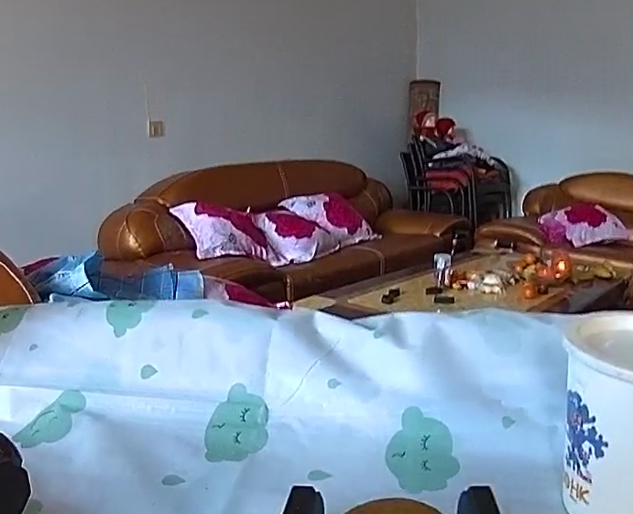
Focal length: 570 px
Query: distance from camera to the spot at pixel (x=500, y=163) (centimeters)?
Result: 418.4cm
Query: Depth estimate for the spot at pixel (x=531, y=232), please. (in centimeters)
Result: 324.5cm
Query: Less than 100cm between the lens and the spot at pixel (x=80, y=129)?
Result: No
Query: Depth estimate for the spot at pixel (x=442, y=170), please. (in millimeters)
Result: 4056mm
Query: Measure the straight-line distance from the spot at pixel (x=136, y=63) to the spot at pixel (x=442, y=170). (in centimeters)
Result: 228.5cm
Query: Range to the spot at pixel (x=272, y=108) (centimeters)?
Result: 359.6cm
